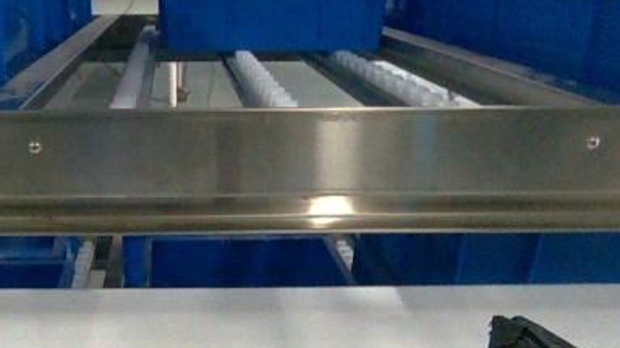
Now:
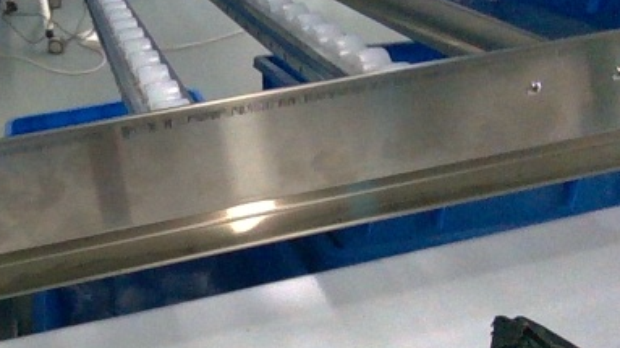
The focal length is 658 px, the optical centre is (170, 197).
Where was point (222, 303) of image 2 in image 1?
[314, 292]
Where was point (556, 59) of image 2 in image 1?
[611, 120]
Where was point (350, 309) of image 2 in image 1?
[422, 313]
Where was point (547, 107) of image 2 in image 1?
[604, 161]
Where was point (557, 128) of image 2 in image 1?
[614, 181]
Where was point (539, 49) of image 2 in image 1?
[596, 111]
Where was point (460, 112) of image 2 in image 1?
[528, 151]
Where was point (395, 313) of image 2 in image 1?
[460, 321]
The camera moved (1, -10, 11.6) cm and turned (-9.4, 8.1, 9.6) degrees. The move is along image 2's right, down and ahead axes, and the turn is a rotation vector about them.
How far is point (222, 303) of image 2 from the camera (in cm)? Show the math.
Same point in image 1: (314, 292)
Lens distortion: small
Without the rotation = (314, 292) rotated by (9.4, -8.1, -9.6) degrees = (223, 166)
Shift in y = 166 - 303 = -137 px
Pixels from centre = 166 - 197 = -31 px
Depth = (focal length * move down - pixels from centre * move ahead) / shift = (658 * (-10) - (-31) * 11.6) / (-137) = (-6580 - (-359.6)) / (-137) = -6220.4 / (-137) = 45.4 cm
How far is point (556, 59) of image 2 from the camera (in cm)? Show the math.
Same point in image 1: (611, 120)
Lens distortion: small
Without the rotation = (611, 120) rotated by (9.4, -8.1, -9.6) degrees = (475, -45)
Shift in y = -45 - 59 = -104 px
Pixels from centre = -45 - 197 = -242 px
Depth = (focal length * move down - pixels from centre * move ahead) / shift = (658 * (-10) - (-242) * 11.6) / (-104) = (-6580 - (-2807.2)) / (-104) = -3772.8 / (-104) = 36.3 cm
